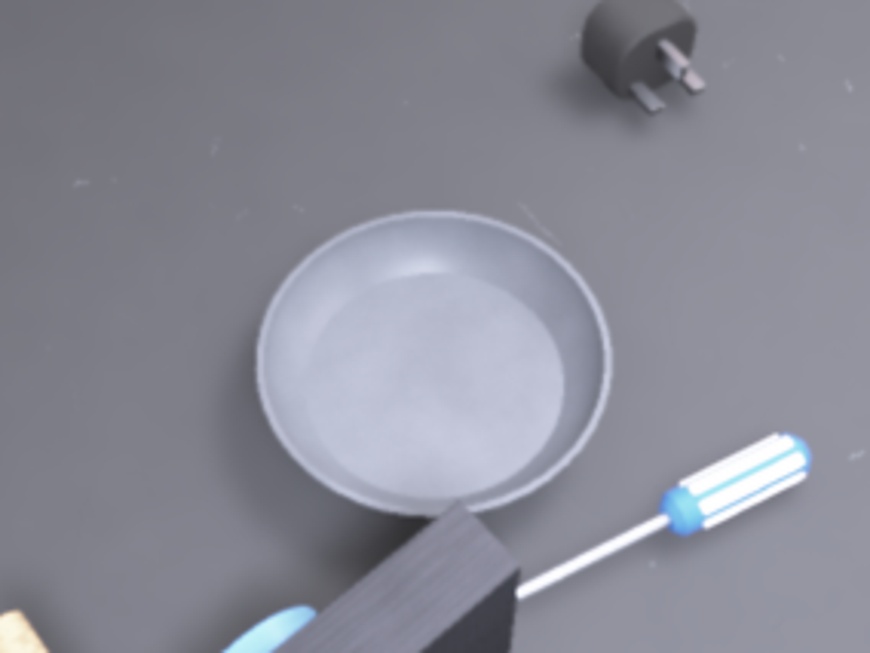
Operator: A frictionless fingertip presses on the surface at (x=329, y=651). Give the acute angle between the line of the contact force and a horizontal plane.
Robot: 90°.
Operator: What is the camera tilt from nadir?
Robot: 33°.
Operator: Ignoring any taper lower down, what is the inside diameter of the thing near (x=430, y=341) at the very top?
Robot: 0.12 m.
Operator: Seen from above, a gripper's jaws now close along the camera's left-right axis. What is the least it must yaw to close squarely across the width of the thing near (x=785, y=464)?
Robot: 64°.
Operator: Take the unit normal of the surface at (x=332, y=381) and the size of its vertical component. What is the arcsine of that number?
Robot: 90°.
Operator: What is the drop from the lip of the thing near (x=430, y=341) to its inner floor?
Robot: 0.02 m.
